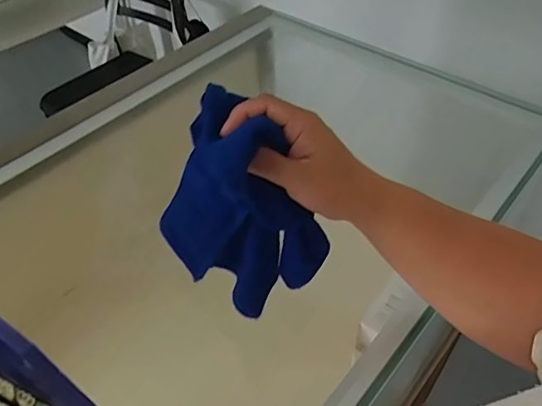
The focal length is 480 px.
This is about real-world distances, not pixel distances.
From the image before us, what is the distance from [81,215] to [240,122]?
0.356 metres

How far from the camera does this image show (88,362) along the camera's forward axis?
58.9 cm

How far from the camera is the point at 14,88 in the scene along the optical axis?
200.1 cm

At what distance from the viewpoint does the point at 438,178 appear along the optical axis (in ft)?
2.864

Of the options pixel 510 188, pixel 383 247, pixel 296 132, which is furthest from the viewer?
pixel 510 188

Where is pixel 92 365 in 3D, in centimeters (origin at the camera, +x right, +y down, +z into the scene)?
(-22.1, 20.2, 59.0)

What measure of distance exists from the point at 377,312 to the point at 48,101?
1333mm

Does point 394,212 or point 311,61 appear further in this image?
point 311,61

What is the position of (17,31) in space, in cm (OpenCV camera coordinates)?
(-98.9, -67.0, 186.4)

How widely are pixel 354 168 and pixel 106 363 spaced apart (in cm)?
42.1

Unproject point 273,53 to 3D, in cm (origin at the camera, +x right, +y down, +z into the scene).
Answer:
(0.4, -26.4, 84.0)

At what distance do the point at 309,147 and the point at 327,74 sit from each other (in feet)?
1.673

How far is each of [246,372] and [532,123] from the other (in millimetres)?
512

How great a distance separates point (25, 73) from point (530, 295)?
212.9 cm

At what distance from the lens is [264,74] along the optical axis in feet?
2.845

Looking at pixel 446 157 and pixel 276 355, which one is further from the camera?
pixel 446 157

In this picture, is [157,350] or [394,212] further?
[157,350]

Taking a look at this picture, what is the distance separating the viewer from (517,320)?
0.357 metres

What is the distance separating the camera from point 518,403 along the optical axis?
25.2cm

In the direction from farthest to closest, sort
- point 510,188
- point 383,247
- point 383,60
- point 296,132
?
point 510,188 > point 383,60 > point 383,247 > point 296,132

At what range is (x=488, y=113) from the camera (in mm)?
675

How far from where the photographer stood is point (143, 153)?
1.900 ft

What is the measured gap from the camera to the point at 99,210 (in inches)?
23.59
